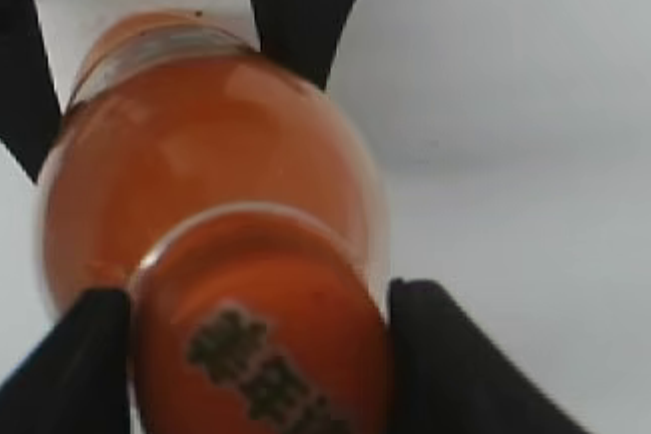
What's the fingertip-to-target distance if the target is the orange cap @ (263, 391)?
About 0.5 inches straight-line.

